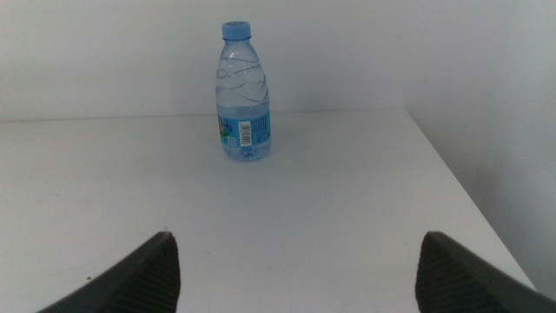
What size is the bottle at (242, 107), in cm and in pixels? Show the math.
True size ≈ 16.6 cm
Opposite edges: (237, 22), (246, 160)
Size in pixels = sqrt((246 - 237)^2 + (160 - 22)^2) = 138 px
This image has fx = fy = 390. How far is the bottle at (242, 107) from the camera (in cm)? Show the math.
Depth = focal length * true size / size in pixels = 390 * 16.6 / 138 = 46.9 cm
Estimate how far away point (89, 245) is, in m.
0.37
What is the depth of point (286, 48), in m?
0.59
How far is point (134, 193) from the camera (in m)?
0.45
